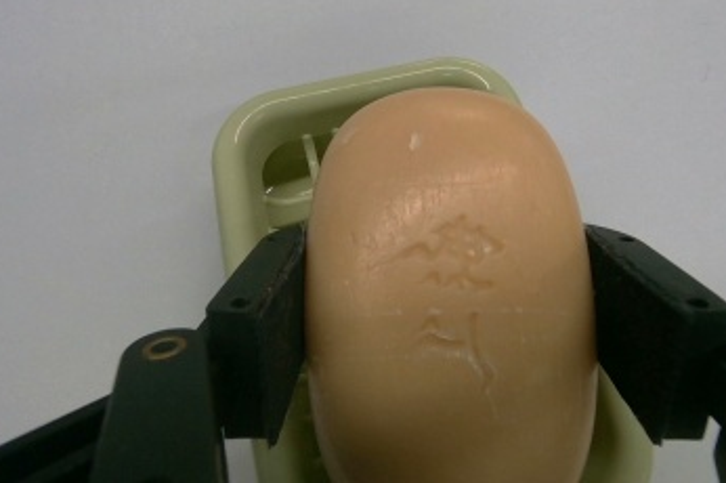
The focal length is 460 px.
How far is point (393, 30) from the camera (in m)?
0.167
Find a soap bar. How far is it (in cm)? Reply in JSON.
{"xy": [450, 316], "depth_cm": 7.4}
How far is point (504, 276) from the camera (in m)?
0.076
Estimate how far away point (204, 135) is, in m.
0.152
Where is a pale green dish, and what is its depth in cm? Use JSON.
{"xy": [273, 137], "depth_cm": 12.4}
